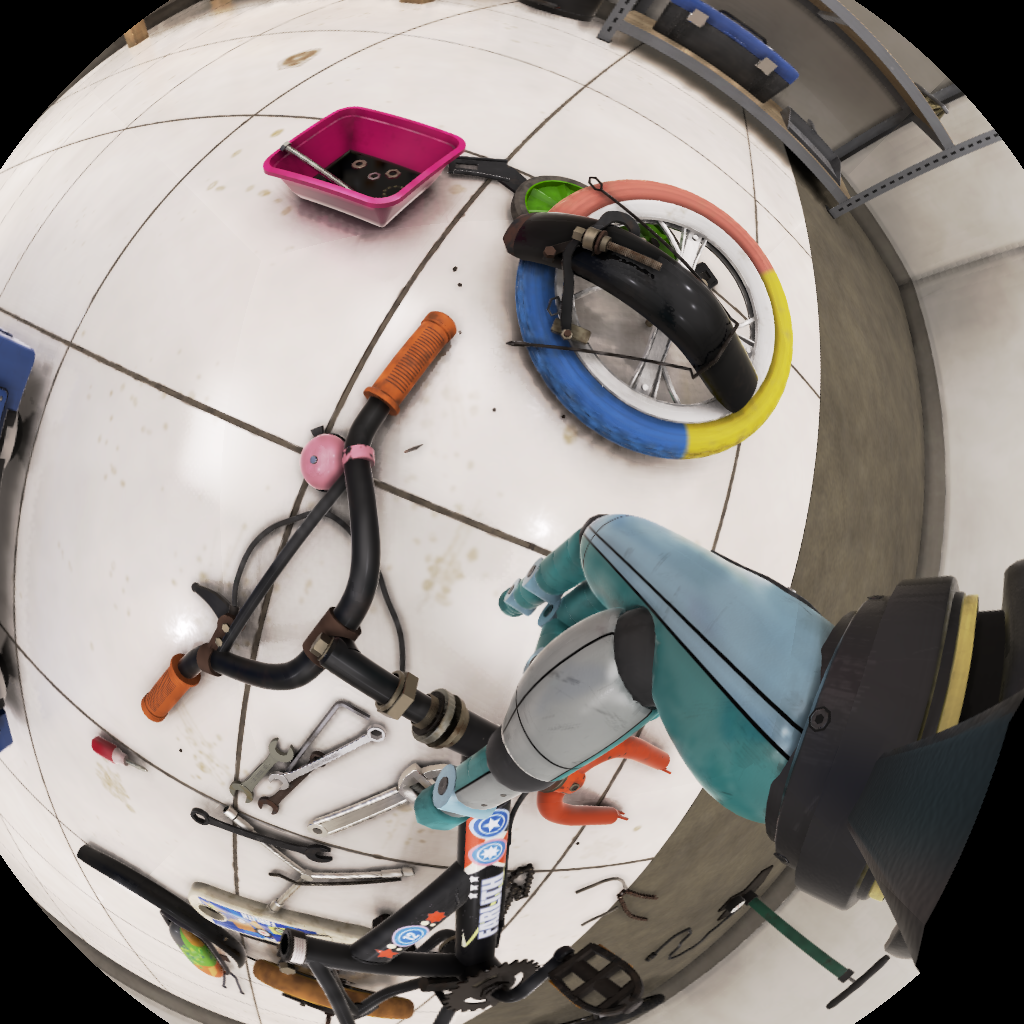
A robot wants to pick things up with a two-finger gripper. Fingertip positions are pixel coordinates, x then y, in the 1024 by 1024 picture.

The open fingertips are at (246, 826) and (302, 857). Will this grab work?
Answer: No

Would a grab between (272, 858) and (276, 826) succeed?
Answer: Yes

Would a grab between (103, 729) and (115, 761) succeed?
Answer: Yes

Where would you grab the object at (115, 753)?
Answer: [[107, 730], [118, 765]]

